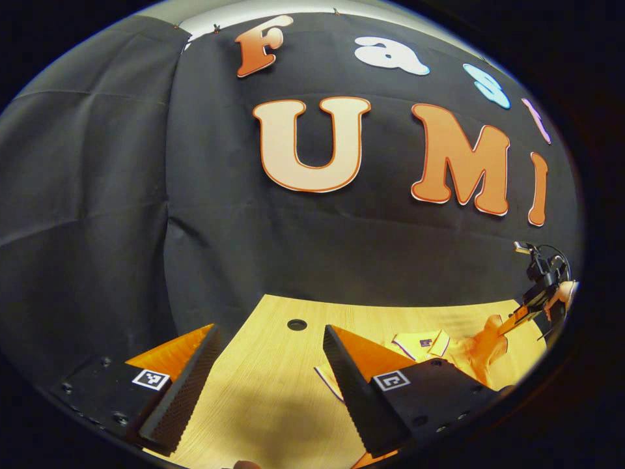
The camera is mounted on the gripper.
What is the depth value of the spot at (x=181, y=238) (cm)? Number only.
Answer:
56.2
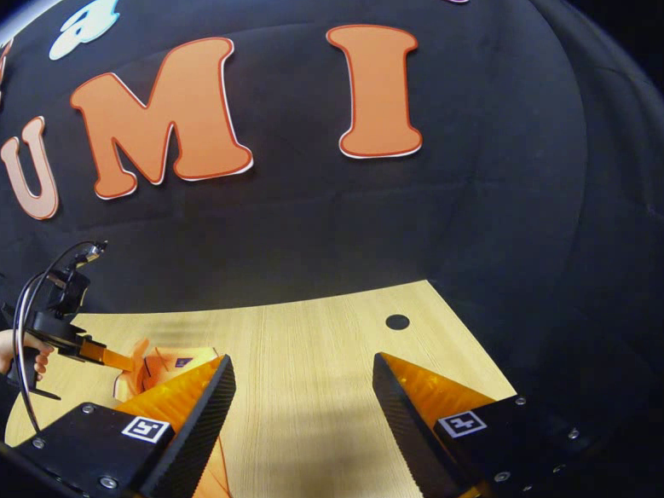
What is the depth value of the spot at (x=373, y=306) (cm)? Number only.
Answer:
67.3
